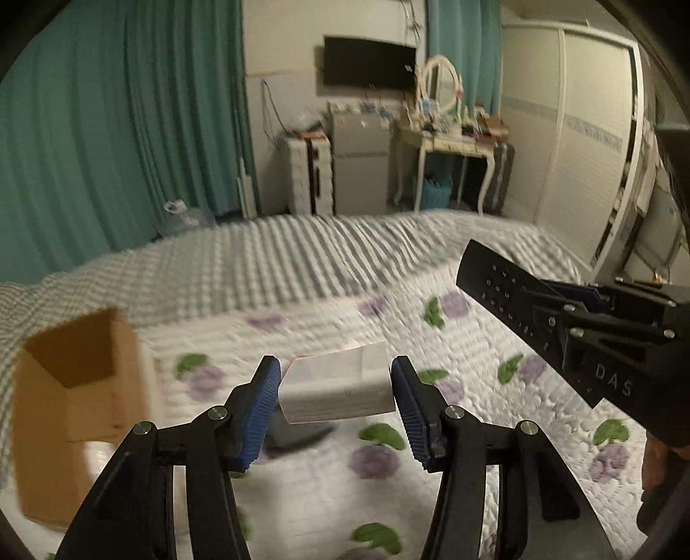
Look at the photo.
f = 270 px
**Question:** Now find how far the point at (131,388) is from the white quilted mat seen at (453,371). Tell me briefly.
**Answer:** 13.4 inches or so.

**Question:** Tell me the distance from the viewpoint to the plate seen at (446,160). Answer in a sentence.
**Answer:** I can't tell, because I don't see any plate.

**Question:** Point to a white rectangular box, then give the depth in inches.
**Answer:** (338,387), 4.2 inches

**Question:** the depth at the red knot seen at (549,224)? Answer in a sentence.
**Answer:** This photo doesn't show any red knot.

